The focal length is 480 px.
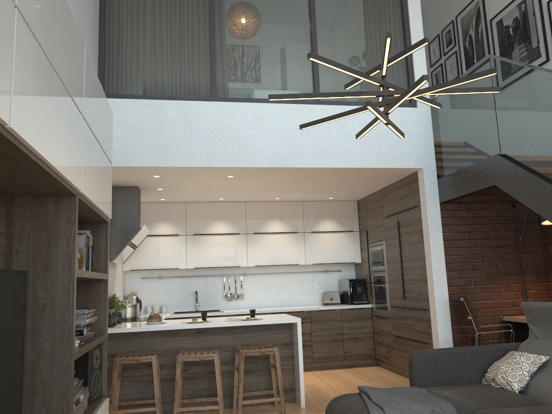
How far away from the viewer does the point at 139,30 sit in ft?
16.4

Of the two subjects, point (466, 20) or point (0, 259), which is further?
point (466, 20)

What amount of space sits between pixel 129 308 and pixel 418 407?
369 cm

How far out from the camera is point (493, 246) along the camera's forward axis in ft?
17.4

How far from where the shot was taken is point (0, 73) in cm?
133

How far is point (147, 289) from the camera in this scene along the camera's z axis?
685 centimetres

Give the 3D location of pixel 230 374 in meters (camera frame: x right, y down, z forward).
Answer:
(-0.45, 1.68, 4.79)

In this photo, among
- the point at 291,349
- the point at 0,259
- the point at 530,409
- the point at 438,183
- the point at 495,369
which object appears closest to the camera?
the point at 0,259

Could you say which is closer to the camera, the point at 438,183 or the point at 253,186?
the point at 438,183

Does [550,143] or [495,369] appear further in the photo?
[550,143]

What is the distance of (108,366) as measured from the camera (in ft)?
15.1

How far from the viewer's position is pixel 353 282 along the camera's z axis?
695cm

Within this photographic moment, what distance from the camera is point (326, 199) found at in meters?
7.12

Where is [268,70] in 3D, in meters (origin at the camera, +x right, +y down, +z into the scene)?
(-0.08, -1.49, 5.20)

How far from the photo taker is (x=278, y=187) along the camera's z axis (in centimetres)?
609

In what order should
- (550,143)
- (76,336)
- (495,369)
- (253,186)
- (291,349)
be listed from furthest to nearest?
(253,186) > (291,349) > (550,143) > (495,369) > (76,336)

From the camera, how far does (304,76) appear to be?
5268mm

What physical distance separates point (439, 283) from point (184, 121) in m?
3.19

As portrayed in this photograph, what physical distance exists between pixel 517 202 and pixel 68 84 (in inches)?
197

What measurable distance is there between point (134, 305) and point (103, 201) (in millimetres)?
2882

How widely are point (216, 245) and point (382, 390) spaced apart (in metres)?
3.90

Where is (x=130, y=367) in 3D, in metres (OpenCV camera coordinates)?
(-1.41, 1.55, 4.63)

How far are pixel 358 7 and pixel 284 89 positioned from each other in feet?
4.55
